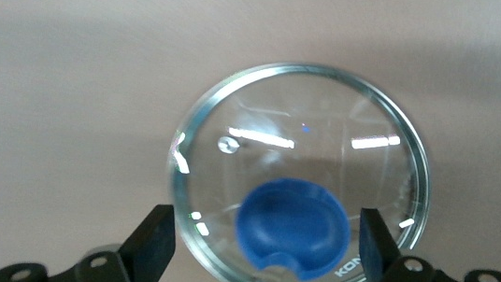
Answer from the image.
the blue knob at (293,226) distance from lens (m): 0.190
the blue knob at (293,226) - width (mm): 62
